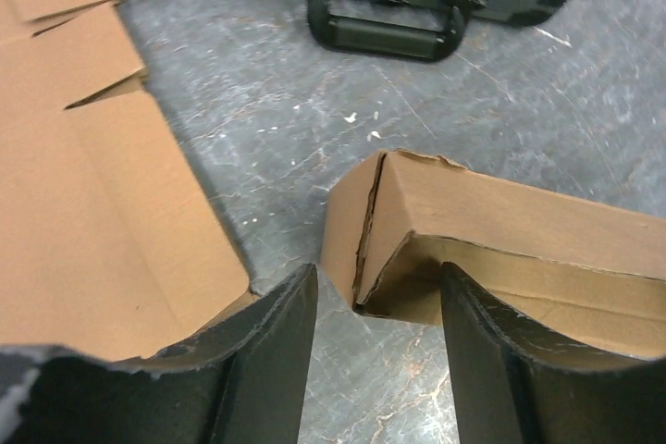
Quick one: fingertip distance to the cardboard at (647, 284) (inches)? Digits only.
4.5

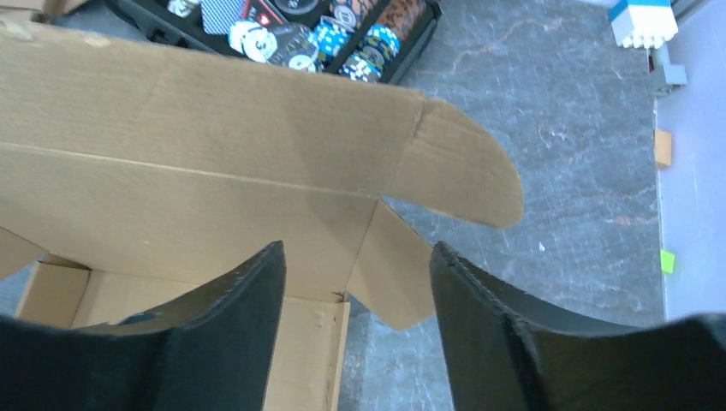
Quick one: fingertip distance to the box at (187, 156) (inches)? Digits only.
3.1

